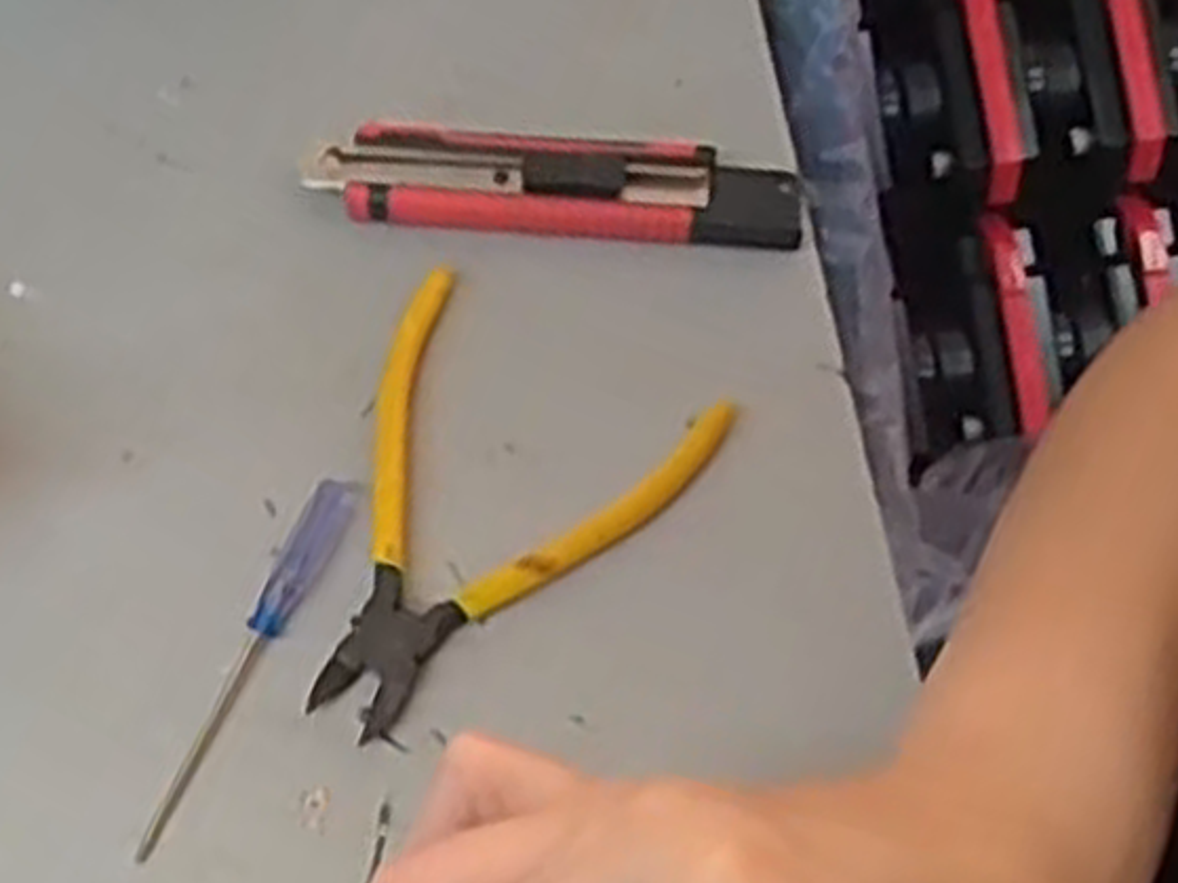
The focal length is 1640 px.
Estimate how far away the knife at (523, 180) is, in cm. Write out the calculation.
Edge pixels: (307, 168), (805, 202)
Real size parallel to the image plane ≈ 16.7 cm
Size in the image = sqrt((805 - 307)^2 + (202 - 168)^2) = 499 px
Depth = focal length * real size / size in the image = 1640 * 16.7 / 499 = 54.9 cm
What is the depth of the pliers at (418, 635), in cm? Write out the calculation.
Edge pixels: (307, 711), (736, 408)
Real size parallel to the image plane ≈ 16.0 cm
Size in the image = sqrt((736 - 307)^2 + (711 - 408)^2) = 525 px
Depth = focal length * real size / size in the image = 1640 * 16.0 / 525 = 50.0 cm
